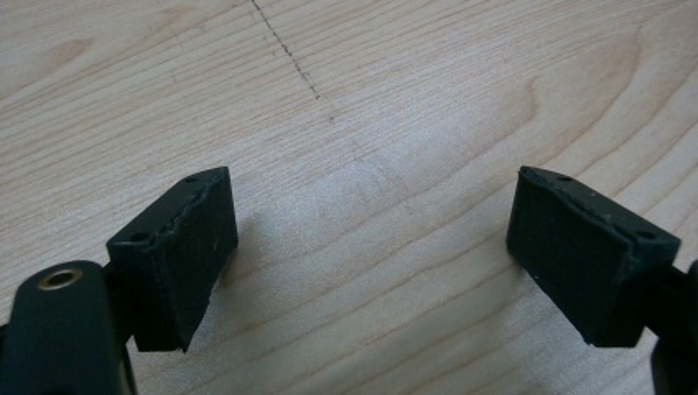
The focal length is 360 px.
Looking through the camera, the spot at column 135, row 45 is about 13.2 cm away.
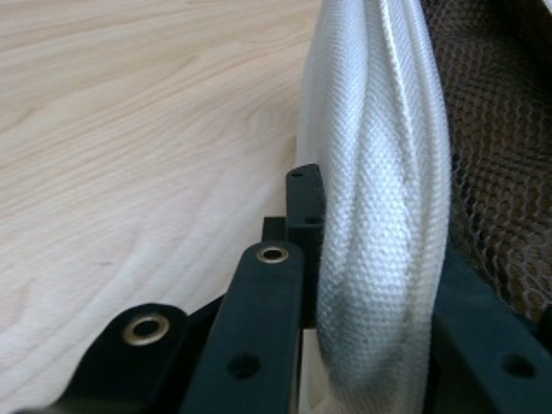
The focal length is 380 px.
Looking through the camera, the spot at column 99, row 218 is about 19.1 cm away.
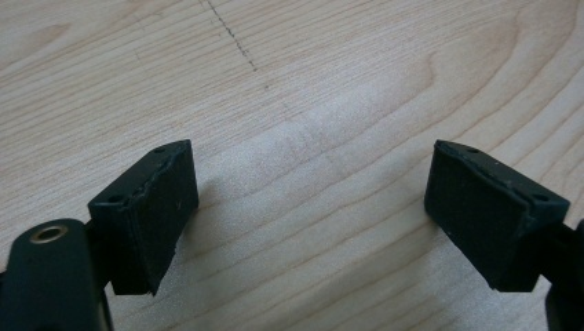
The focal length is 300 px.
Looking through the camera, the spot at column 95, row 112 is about 11.6 cm away.
